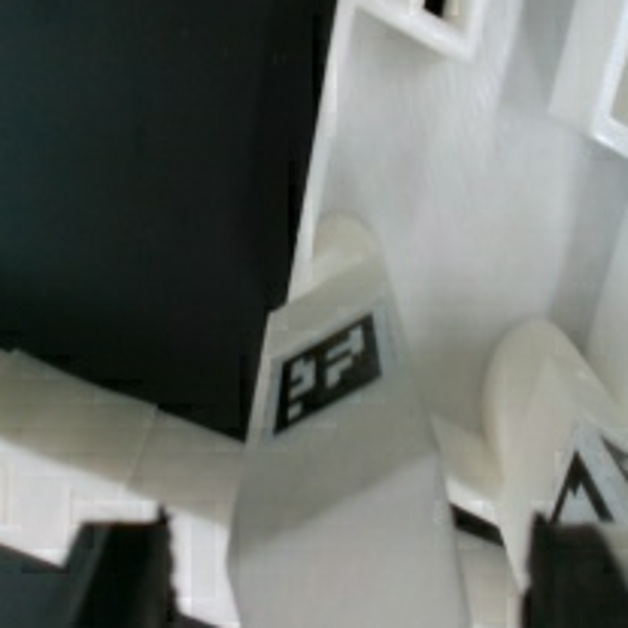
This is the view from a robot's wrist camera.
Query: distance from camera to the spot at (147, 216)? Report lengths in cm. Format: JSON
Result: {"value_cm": 16}
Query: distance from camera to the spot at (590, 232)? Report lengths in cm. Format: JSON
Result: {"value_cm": 16}
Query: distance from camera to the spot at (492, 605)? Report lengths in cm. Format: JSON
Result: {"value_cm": 16}
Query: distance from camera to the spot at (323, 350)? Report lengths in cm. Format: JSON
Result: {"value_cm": 10}
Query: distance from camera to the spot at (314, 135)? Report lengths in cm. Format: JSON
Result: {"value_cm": 15}
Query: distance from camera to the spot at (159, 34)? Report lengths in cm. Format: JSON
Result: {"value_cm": 15}
